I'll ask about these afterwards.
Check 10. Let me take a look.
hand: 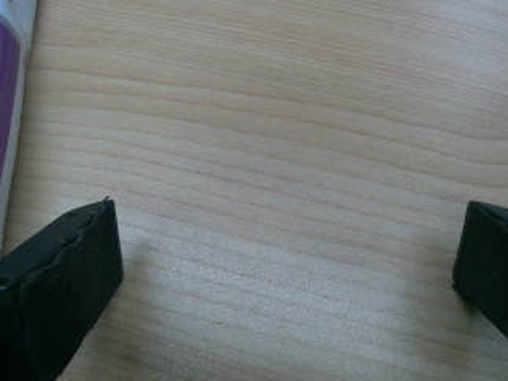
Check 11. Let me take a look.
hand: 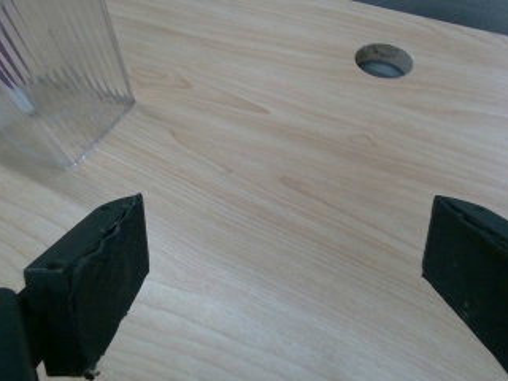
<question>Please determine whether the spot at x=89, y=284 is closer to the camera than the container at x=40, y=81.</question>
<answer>Yes</answer>
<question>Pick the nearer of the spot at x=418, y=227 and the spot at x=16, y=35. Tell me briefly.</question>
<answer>Should be the spot at x=16, y=35.</answer>
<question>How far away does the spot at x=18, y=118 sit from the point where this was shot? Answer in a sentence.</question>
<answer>I'd say 201 millimeters.</answer>
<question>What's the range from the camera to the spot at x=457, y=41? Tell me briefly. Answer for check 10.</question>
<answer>138 millimeters.</answer>
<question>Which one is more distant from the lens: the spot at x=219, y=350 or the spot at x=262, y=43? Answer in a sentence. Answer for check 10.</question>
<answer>The spot at x=262, y=43 is farther.</answer>
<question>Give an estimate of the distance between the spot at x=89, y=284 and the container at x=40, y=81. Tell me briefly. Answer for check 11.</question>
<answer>Around 174 millimeters, point to point.</answer>
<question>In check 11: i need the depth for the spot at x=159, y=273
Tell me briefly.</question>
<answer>Close to 197 millimeters.</answer>
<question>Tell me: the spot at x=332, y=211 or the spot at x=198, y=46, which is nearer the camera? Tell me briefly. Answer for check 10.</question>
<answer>Looks like the spot at x=332, y=211.</answer>
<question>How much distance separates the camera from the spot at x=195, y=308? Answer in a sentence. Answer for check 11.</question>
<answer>The camera is 186 millimeters from the spot at x=195, y=308.</answer>
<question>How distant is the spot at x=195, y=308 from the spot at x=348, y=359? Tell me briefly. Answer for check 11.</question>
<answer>Estimated: 82 millimeters.</answer>
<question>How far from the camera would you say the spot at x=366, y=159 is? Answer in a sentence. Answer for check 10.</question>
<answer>The camera is 113 millimeters from the spot at x=366, y=159.</answer>
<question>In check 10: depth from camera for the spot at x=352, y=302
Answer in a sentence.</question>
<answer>That's 93 millimeters.</answer>
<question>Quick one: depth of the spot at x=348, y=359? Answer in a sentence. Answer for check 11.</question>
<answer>I'd say 170 millimeters.</answer>
